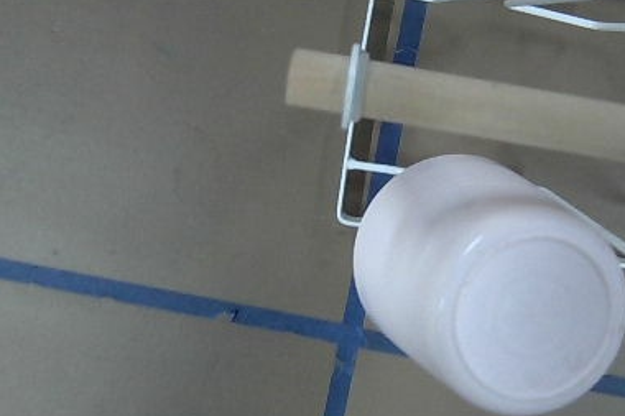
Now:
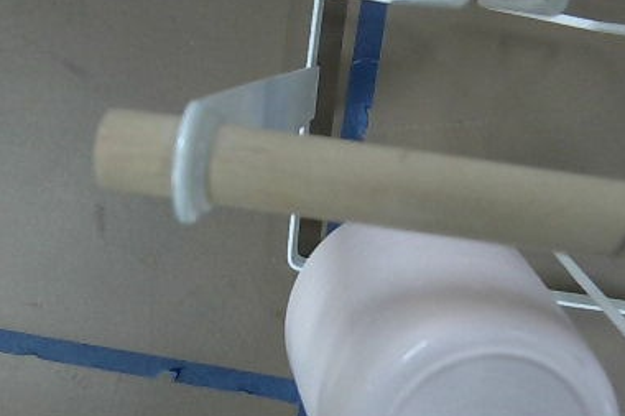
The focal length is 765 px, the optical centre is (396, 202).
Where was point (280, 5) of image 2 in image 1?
[337, 2]
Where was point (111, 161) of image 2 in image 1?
[297, 82]
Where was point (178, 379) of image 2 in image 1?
[235, 319]
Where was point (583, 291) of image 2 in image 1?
hidden
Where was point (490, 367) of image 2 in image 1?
[540, 247]
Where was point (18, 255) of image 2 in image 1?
[102, 209]
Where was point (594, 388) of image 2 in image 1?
[612, 267]
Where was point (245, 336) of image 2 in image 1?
[295, 282]
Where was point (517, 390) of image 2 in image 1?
[558, 264]
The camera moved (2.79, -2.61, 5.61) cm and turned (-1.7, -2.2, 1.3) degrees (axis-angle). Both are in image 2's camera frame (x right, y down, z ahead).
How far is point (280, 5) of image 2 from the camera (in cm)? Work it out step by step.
Match in image 1: (337, 2)
Lens distortion: small
With the camera's turn undone = (337, 2) rotated by (1.7, 2.2, -1.3) degrees = (361, -21)
Parallax in x = 361 - 280 = 81 px
Pixels from centre = 361 - 396 = -35 px
Depth = (focal length * move right - pixels from centre * move ahead) / parallax = (765 * 2.79 - (-35) * 5.61) / 81 = (2134.35 - (-196.35)) / 81 = 2330.7 / 81 = 28.8 cm
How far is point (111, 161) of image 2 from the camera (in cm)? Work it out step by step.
Match in image 1: (297, 82)
Lens distortion: small
With the camera's turn undone = (297, 82) rotated by (1.7, 2.2, -1.3) degrees = (323, 61)
Parallax in x = 323 - 111 = 212 px
Pixels from centre = 323 - 396 = -73 px
Depth = (focal length * move right - pixels from centre * move ahead) / parallax = (765 * 2.79 - (-73) * 5.61) / 212 = (2134.35 - (-409.53)) / 212 = 2543.88 / 212 = 12.0 cm
